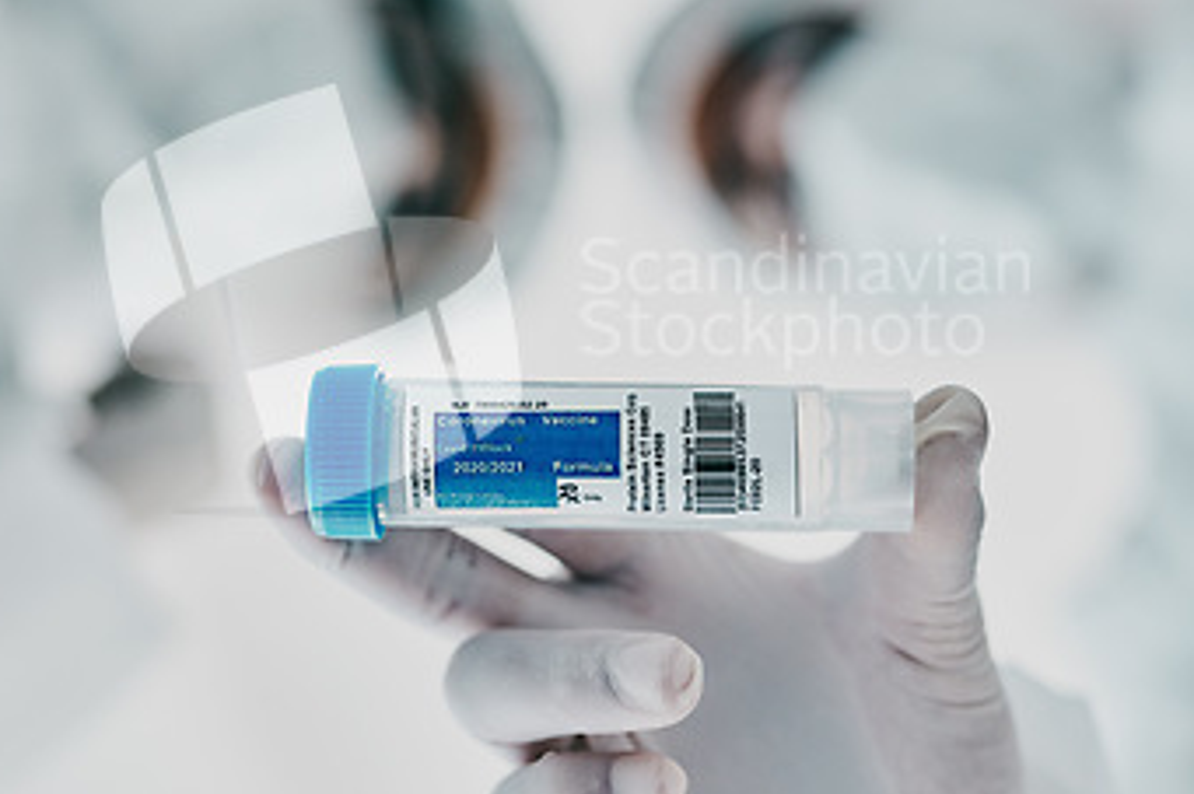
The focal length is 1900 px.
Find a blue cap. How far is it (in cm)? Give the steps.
Pixel: (344, 452)
Edge pixels: (344, 365), (344, 536)
Apparent span = 536 − 365 = 171 px
Actual span ≈ 2.6 cm
Distance = focal length × actual span ÷ apparent span = 1900 × 2.6 ÷ 171 = 28.9 cm
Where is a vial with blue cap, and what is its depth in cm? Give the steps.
Pixel: (600, 456)
Edge pixels: (306, 449), (908, 463)
Apparent span = √((908 − 306)² + (463 − 449)²) = 602 px
Actual span ≈ 9.0 cm
Distance = focal length × actual span ÷ apparent span = 1900 × 9.0 ÷ 602 = 28.4 cm
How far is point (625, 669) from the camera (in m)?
0.30
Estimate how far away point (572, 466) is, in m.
0.28
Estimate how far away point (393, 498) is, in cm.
29.0
